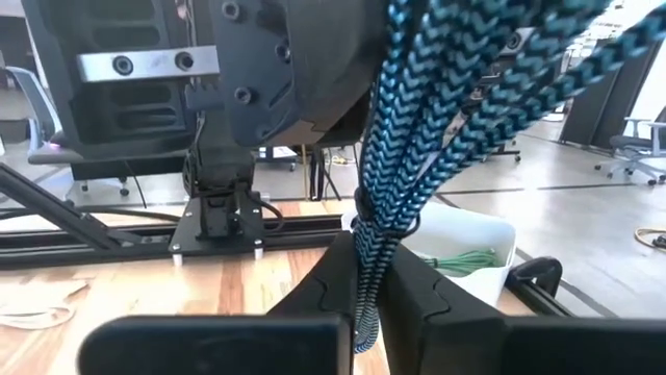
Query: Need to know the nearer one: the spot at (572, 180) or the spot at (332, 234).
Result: Closer: the spot at (332, 234)
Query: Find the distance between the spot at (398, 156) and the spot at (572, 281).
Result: I get 2.5 meters.
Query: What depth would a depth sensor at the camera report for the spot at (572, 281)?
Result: Around 2.1 meters.
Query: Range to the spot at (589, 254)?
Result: Estimated at 2.4 meters.
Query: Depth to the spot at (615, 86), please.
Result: The depth is 5.0 meters.
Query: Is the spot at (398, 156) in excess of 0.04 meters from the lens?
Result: Yes
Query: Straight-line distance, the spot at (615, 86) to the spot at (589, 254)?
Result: Around 4.0 meters, point to point.
